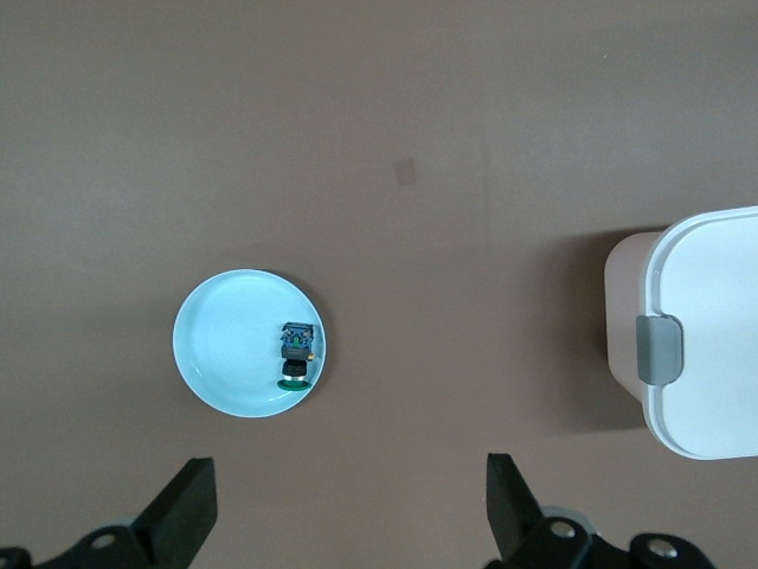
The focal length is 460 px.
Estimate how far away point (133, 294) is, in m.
0.559
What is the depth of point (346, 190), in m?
0.541
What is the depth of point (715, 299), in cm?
40.9
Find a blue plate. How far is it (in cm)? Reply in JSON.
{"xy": [232, 317], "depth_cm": 56.0}
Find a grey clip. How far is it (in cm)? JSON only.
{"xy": [659, 332], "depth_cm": 41.3}
